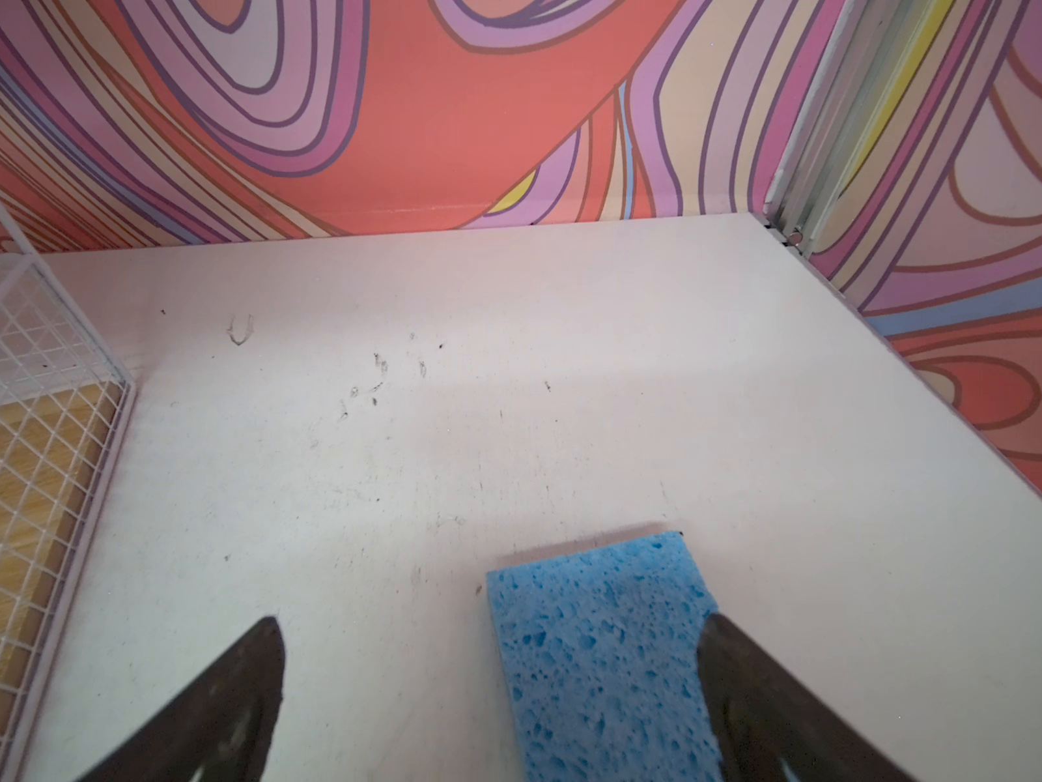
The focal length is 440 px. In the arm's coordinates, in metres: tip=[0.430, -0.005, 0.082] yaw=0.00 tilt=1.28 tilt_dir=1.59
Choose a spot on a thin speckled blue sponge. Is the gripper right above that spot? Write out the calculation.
Thin speckled blue sponge: pixel (598, 617)
Where the gripper would land: (488, 722)
Offset right in the picture ≈ 0.038 m
Offset up in the picture ≈ 0.024 m
Picture right, in the arm's axes = (cos(yaw), sin(yaw)) = (cos(0.00), sin(0.00)) = (1.000, 0.000)
Picture up, in the arm's axes = (-sin(yaw), cos(yaw)) = (0.000, 1.000)
Move = offset right × picture right + offset up × picture up = 0.038 × (1.000, 0.000) + 0.024 × (0.000, 1.000) = (0.038, 0.024) m
New position = tip + move = (0.430, -0.005) + (0.038, 0.024) = (0.468, 0.019) m
Distance to move = √(0.038² + 0.024²) = 0.045 m
Lined up (within 0.02 m)? 0.045 ≥ 0.02, so no
